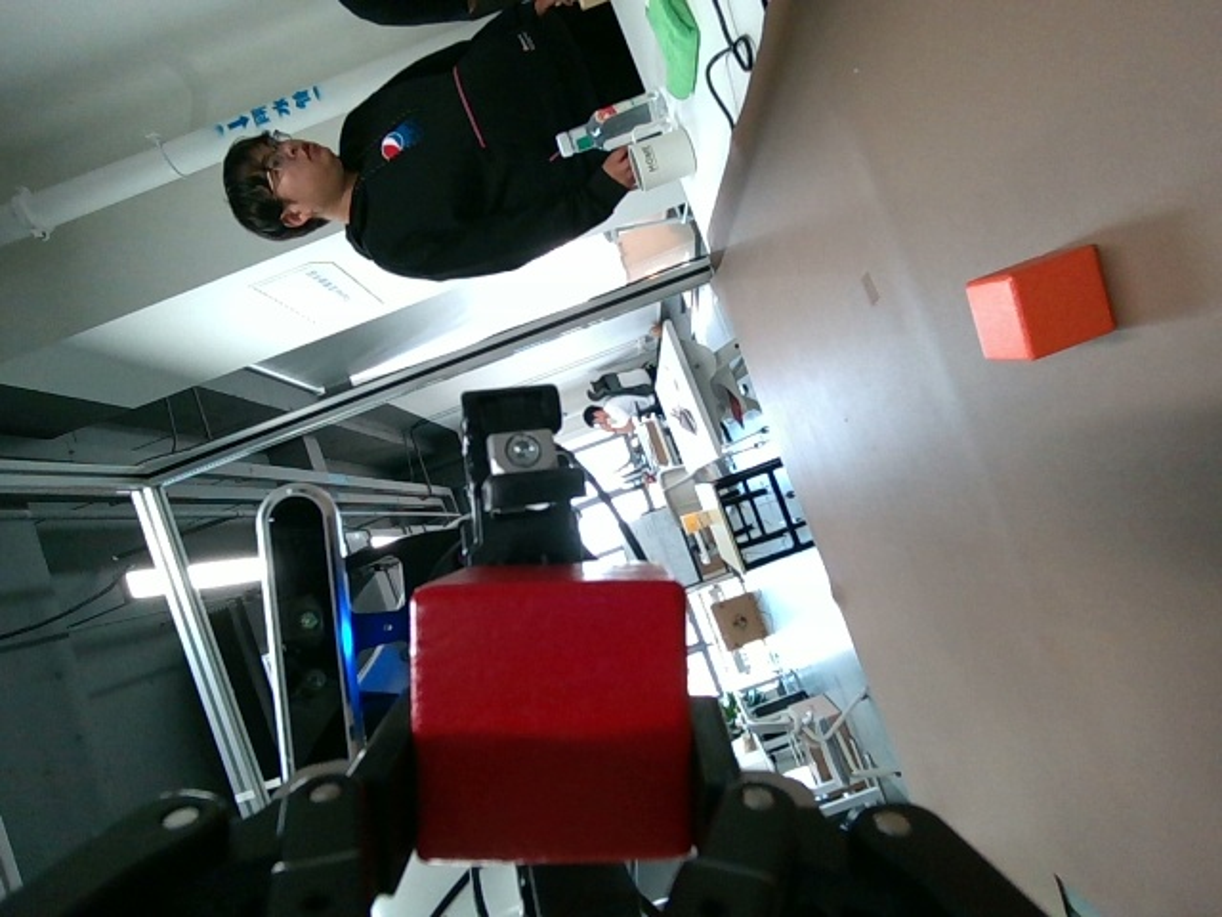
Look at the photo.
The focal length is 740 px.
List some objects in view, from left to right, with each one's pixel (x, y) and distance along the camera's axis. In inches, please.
1. clear plastic bottle: [642, 117]; 52.2 in
2. white paper cup: [655, 161]; 49.8 in
3. green cloth: [674, 25]; 39.1 in
4. orange cube: [1041, 306]; 15.6 in

